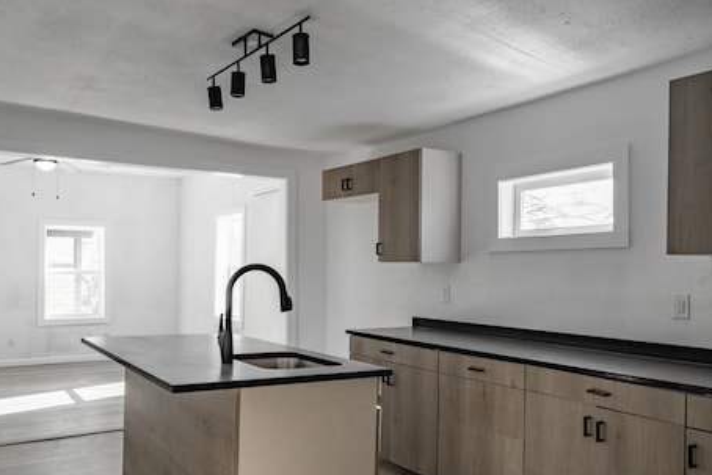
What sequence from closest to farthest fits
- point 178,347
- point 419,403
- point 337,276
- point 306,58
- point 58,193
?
1. point 306,58
2. point 178,347
3. point 419,403
4. point 337,276
5. point 58,193

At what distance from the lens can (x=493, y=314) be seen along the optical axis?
406 cm

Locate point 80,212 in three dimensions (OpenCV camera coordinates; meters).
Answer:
(-3.67, -0.33, 8.09)

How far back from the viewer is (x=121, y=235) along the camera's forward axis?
840 cm

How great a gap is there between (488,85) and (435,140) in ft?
3.55

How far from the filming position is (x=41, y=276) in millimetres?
7766

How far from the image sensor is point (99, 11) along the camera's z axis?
99.8 inches

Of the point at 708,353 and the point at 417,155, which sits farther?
the point at 417,155

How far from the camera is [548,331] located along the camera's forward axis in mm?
3692

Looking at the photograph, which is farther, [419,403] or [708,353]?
[419,403]

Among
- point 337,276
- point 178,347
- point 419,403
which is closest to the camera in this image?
point 178,347

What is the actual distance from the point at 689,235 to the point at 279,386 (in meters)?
1.84

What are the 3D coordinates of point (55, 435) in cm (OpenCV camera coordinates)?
(-226, 149, 448)

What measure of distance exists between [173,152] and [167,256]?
4.16 meters

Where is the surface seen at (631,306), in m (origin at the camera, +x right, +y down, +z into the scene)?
(1.42, 0.36, 3.29)

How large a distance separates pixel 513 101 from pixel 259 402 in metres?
2.54

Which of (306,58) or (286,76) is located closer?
(306,58)

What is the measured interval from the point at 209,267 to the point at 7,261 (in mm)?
2516

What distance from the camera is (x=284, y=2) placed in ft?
8.07

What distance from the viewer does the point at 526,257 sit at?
153 inches

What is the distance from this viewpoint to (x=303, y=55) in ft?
8.30

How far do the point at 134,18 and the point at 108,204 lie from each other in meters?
6.22

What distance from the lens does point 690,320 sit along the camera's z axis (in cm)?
303
